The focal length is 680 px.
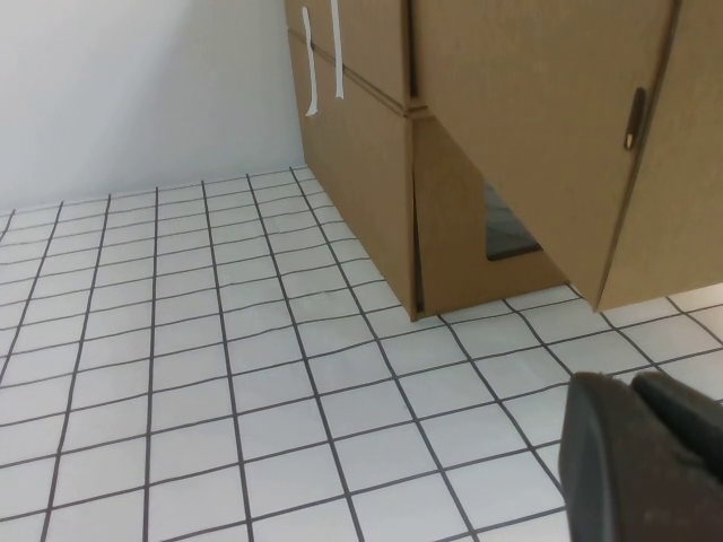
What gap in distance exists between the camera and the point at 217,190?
2.242 ft

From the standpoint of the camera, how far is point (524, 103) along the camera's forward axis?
0.265 meters

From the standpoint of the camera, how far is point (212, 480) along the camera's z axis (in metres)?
0.342

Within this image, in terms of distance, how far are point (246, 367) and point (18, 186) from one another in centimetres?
38.2

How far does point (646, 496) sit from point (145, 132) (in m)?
0.654

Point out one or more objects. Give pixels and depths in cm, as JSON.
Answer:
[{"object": "white wall", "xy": [137, 92], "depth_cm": 64.3}, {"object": "box", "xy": [520, 136], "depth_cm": 27.4}]

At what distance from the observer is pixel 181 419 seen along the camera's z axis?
1.259 ft

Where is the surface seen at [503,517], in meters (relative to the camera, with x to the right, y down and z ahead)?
(0.067, 0.107, 0.309)

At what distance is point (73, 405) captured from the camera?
0.401m

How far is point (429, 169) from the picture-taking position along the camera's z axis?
0.406m

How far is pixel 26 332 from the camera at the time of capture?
1.559 feet

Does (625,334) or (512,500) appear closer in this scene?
(512,500)

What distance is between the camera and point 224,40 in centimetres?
63.6

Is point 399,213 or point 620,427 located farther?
point 399,213

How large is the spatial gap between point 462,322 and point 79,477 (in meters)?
0.242

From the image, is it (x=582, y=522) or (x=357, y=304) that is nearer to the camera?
(x=582, y=522)

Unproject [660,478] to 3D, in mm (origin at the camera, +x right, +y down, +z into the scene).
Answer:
(36, 23, 80)

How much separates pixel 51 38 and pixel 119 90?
0.069m
